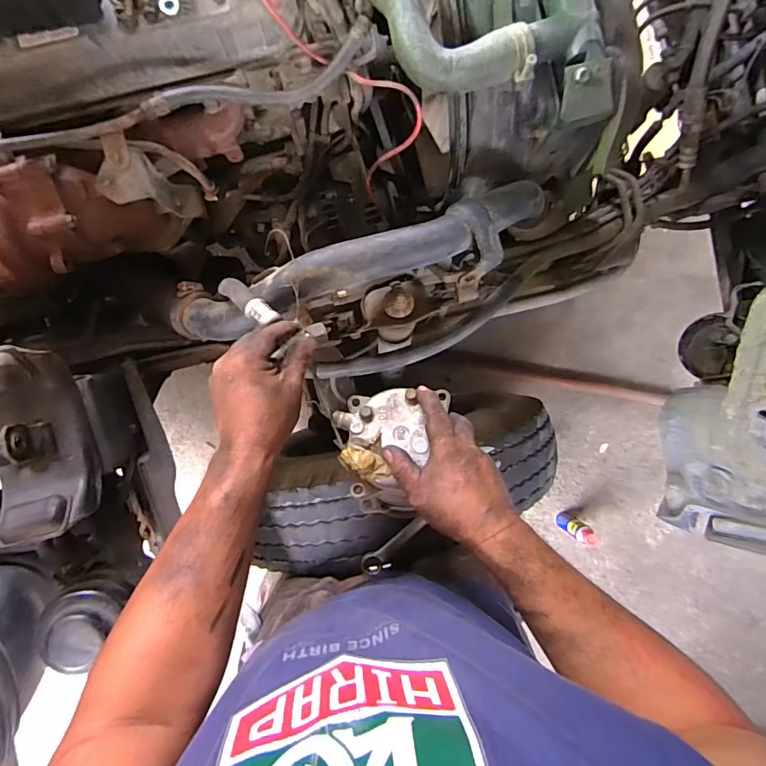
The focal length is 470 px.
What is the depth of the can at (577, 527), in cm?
137.7
